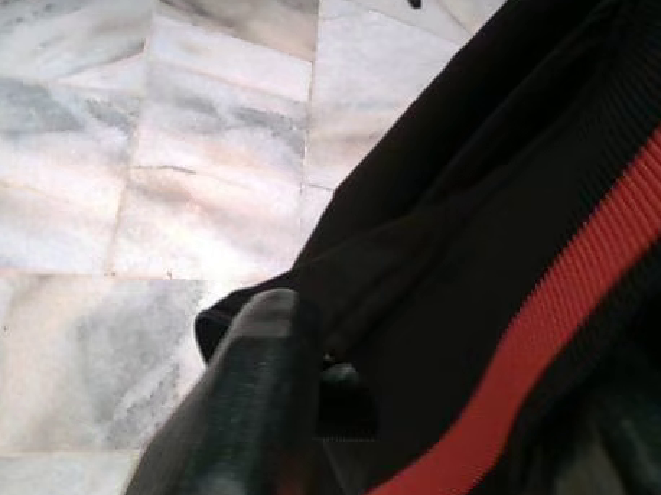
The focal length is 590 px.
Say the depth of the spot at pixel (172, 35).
About 1.113m.

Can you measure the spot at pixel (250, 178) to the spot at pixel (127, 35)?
About 0.373m.

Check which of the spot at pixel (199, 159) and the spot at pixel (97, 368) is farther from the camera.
The spot at pixel (199, 159).

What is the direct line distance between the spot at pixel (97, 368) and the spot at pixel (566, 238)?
About 0.807m.

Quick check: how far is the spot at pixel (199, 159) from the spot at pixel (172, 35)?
About 0.291m.

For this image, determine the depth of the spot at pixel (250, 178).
About 0.976m.

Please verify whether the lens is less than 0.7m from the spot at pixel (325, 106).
No.

